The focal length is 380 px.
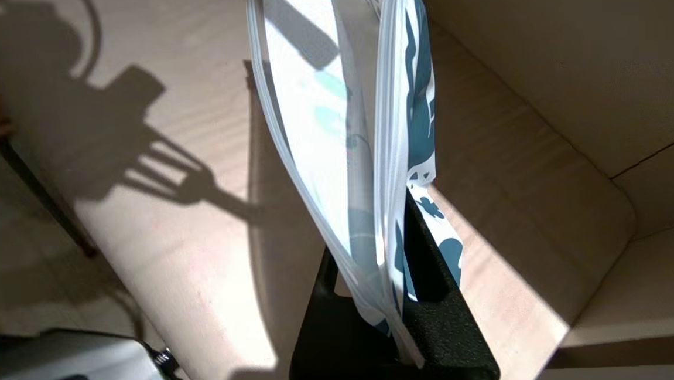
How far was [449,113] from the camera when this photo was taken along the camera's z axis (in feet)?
1.101

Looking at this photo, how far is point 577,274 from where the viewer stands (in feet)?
0.935

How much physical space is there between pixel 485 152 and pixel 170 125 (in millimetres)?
255

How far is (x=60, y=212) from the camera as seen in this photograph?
0.790 meters

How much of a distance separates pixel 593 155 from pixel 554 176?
0.047 meters

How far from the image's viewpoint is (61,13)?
302 millimetres

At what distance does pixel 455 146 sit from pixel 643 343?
0.183 meters

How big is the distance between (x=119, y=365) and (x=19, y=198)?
2.179 feet

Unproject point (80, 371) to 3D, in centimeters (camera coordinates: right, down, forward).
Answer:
(-42.9, 30.4, 62.4)

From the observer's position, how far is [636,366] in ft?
0.693

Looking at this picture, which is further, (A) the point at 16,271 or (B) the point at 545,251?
(A) the point at 16,271

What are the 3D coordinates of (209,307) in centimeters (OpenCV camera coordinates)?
(-7.6, 7.1, 22.6)

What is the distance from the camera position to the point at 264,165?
27.5 cm

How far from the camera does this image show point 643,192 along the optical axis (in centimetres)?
31.5

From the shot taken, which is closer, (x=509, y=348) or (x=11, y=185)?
(x=509, y=348)

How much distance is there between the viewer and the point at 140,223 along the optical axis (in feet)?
0.793

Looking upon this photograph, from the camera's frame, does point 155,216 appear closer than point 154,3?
Yes

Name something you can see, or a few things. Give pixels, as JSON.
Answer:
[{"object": "white plastic zip pouch", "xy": [339, 131]}]
